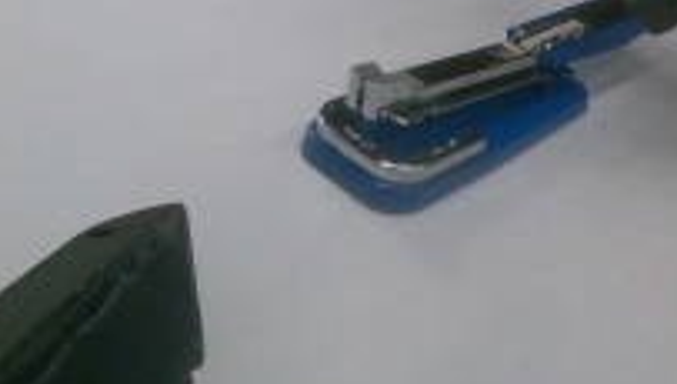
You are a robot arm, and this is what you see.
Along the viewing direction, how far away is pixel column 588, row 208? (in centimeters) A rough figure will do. It's about 27 centimeters away.
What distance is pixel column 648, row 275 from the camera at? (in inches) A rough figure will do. That's 9 inches.
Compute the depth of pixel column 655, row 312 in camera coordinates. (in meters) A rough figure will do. It's 0.23 meters away.
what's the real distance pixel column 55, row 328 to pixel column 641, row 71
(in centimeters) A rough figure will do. Around 36 centimeters, point to point.
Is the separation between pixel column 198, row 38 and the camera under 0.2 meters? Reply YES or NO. NO.
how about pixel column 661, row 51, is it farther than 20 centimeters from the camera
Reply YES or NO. YES.
